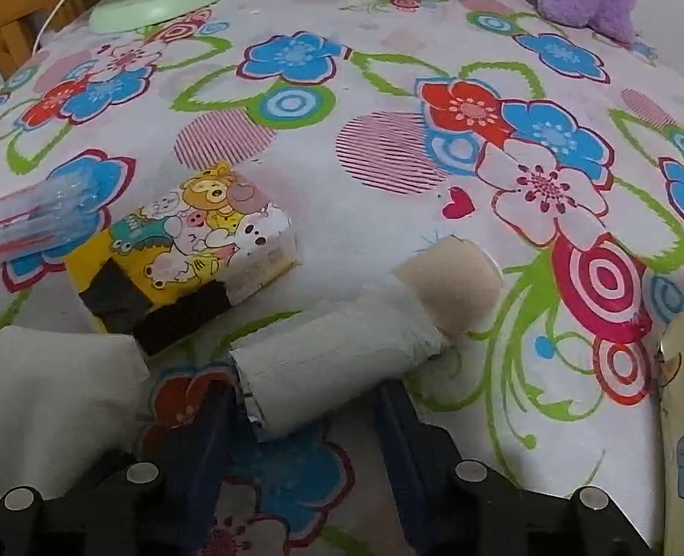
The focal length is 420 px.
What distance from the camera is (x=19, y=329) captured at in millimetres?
99

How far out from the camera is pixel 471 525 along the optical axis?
65 mm

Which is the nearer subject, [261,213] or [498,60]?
[261,213]

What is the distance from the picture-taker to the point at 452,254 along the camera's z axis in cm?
13.7

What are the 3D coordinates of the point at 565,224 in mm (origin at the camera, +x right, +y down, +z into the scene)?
(100, -24, 168)

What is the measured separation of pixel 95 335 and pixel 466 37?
31.7 centimetres

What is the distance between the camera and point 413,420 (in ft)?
0.319

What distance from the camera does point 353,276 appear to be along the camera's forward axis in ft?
0.499

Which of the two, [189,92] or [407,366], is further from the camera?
[189,92]

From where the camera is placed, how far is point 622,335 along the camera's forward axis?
0.449 ft

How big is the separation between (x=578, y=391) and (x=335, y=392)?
8.6 cm

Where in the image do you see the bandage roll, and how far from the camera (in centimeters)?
[343, 359], 11.3 centimeters

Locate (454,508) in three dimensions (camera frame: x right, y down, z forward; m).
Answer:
(0.023, 0.044, 0.071)

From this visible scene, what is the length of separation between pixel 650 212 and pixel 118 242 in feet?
0.803

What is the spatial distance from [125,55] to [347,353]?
0.320 m

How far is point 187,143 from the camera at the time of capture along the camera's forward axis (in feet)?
0.653

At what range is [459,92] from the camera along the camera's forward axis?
0.744 feet

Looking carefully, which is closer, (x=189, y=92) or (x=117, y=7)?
(x=189, y=92)
